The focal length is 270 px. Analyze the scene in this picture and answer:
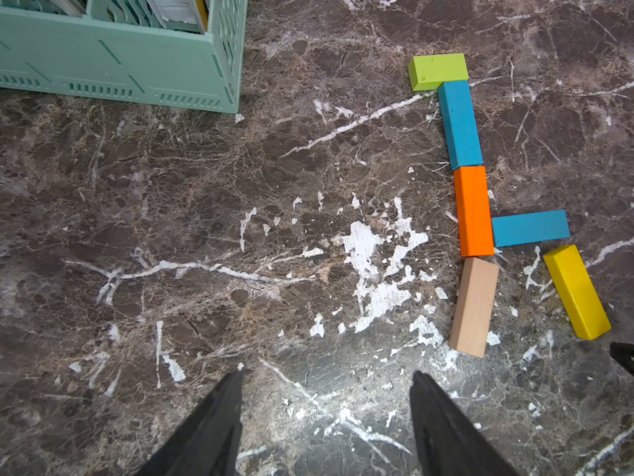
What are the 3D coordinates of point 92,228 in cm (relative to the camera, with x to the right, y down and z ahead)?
(-20.9, -0.8, 25.7)

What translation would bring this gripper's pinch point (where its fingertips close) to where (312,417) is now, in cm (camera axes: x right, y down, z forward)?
(-0.7, 10.8, 15.8)

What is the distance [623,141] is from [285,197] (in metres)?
0.415

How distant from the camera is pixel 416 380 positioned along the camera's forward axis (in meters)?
0.094

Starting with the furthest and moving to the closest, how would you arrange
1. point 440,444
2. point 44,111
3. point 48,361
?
point 44,111, point 48,361, point 440,444

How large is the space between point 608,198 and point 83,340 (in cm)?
57.2

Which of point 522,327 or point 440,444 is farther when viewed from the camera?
point 522,327

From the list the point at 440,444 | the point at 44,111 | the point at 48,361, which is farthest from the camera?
the point at 44,111

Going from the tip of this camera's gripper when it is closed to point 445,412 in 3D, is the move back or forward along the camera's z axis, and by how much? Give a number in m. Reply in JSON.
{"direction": "back", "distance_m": 0.023}

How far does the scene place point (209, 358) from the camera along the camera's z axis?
25.2 centimetres

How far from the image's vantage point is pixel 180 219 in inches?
10.37

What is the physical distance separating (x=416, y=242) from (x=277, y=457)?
0.235 metres

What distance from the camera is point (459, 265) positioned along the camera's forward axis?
28.1 centimetres

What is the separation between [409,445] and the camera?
0.257 meters

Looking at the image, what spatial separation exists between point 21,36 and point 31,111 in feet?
0.298

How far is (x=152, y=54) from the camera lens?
0.678ft

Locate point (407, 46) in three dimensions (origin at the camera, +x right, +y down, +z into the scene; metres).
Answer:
(0.104, -0.206, 0.302)

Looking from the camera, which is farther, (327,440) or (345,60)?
(345,60)

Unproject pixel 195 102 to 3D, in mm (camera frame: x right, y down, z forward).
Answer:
(-117, -124, 263)

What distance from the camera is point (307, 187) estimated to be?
10.88 inches

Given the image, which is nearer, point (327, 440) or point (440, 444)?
point (440, 444)

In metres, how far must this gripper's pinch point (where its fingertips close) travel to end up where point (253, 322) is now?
0.177

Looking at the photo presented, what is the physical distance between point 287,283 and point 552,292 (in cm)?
29.3

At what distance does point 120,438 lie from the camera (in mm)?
240

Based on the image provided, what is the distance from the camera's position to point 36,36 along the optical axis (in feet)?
0.650

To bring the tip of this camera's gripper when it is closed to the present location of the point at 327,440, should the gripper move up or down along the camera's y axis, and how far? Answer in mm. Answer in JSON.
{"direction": "down", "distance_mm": 129}

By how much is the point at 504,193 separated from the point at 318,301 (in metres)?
0.237
